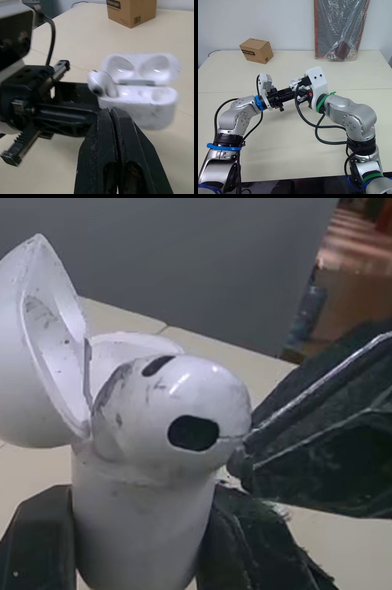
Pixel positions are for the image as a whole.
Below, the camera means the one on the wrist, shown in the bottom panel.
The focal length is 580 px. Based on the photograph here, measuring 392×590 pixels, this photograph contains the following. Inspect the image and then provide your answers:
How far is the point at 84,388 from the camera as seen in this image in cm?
7.4

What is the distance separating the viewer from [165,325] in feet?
2.42

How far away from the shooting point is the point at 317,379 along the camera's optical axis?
0.10 metres

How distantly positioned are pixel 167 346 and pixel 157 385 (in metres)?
0.01

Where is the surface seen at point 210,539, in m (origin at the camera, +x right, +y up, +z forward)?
(0.002, -0.020, 0.082)

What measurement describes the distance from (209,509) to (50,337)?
31 mm

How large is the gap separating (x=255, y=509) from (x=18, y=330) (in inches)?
1.58

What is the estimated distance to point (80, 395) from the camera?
72 millimetres

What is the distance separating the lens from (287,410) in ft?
0.30

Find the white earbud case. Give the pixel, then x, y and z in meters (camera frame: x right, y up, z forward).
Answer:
(135, 485), at (-0.007, -0.011, 0.070)

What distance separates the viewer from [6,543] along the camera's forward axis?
0.226 feet

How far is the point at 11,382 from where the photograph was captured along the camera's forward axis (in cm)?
6.5

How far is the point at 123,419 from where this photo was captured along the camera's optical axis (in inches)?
2.63

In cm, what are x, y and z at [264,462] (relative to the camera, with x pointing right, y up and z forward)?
(1.0, -1.0, 9.0)
